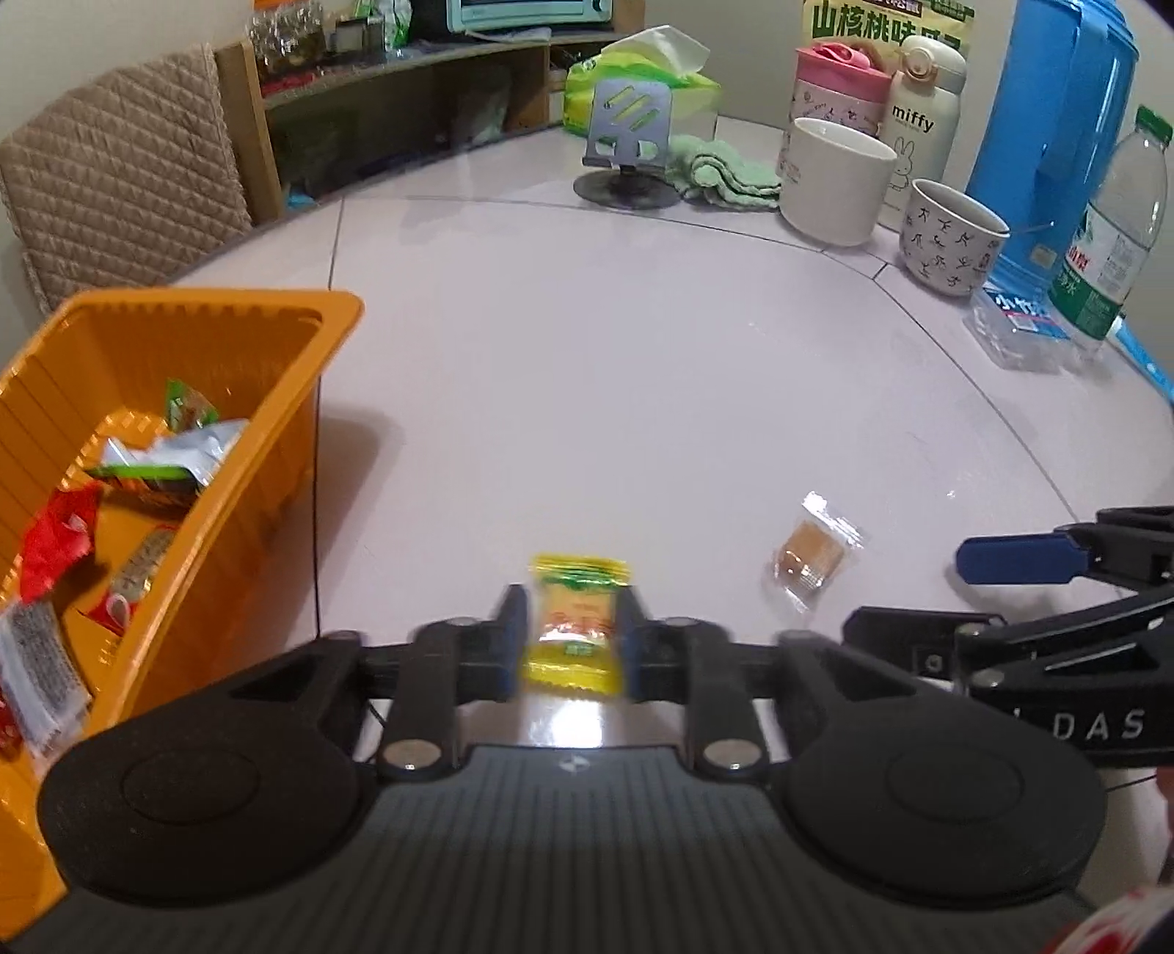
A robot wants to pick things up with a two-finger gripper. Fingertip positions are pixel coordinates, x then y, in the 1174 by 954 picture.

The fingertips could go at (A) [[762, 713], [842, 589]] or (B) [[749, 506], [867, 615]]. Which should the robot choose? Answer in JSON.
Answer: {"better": "B", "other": "slips"}

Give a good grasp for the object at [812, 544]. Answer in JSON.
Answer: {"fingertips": [[765, 619], [836, 516]]}

